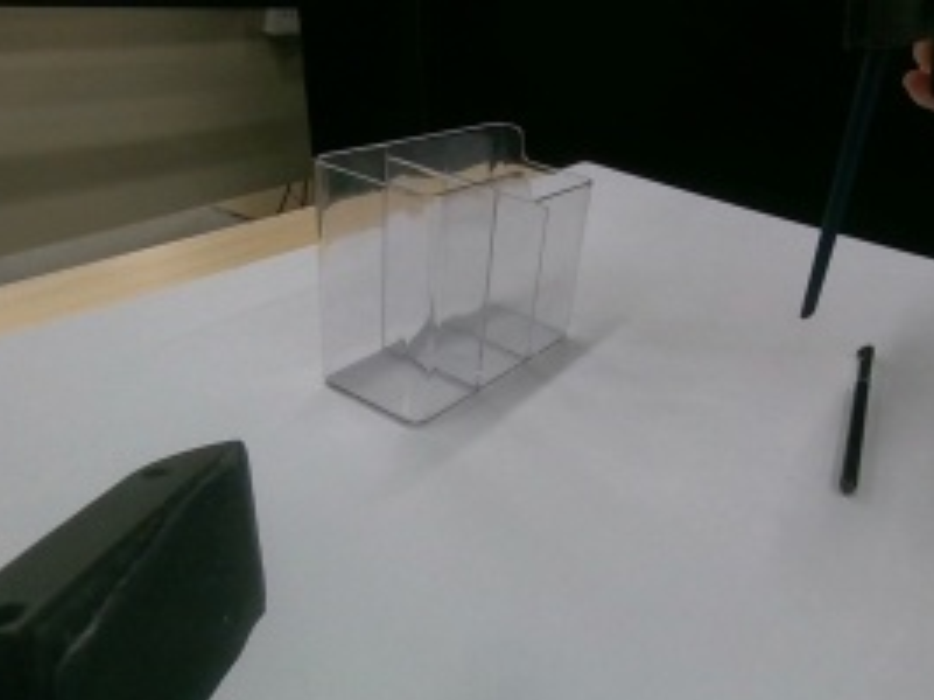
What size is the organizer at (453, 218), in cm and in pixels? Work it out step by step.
True size ≈ 13.1 cm
Opposite edges: (450, 129), (461, 402)
Size in the image = √((461 - 450)² + (402 - 129)²) = 273 px
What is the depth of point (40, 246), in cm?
138.4
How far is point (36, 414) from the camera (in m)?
0.30
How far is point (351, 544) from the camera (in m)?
0.26
